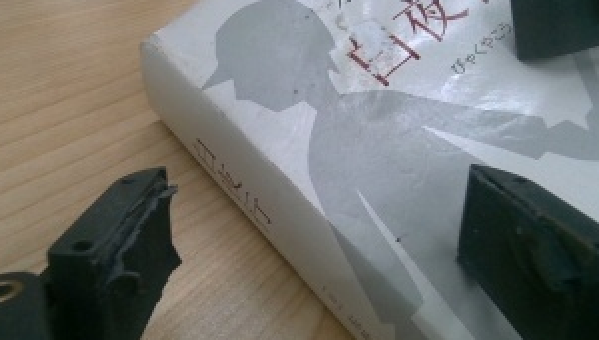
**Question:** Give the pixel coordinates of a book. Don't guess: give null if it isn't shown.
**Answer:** 404,131

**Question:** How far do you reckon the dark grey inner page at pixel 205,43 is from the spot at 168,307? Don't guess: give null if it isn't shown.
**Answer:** null

